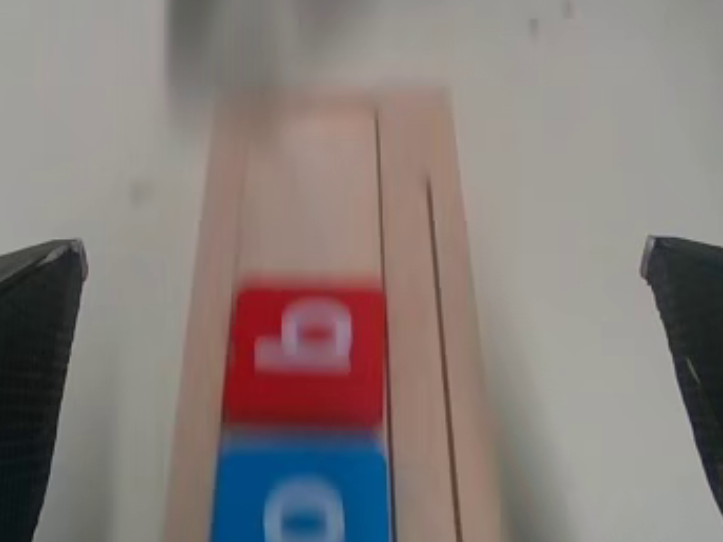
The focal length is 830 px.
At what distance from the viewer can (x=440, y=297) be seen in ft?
0.581

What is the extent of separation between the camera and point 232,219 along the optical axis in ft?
0.623

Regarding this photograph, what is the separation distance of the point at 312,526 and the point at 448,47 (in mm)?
137

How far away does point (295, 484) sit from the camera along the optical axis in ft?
0.486

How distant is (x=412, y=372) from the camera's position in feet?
0.547

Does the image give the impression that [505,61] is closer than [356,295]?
No

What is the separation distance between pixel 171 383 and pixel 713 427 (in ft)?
0.363

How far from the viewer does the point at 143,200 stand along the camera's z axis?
20.0 cm

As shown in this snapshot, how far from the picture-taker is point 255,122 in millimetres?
207

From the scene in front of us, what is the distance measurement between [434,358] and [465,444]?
0.018 meters

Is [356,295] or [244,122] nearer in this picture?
[356,295]

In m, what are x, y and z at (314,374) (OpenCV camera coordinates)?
(-0.009, 0.020, 0.160)

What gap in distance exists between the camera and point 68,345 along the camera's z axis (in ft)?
0.323

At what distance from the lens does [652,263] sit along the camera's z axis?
0.106 metres

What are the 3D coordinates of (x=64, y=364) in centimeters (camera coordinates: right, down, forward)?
(-3.5, 1.1, 9.7)

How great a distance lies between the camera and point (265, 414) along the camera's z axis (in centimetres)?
15.5

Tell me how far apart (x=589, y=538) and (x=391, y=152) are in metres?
0.094

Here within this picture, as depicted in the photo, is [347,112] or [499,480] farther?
[347,112]

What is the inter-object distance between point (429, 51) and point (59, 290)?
15.5cm

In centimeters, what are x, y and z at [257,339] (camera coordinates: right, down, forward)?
(-2.1, 1.3, 16.4)

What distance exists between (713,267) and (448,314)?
0.281 ft
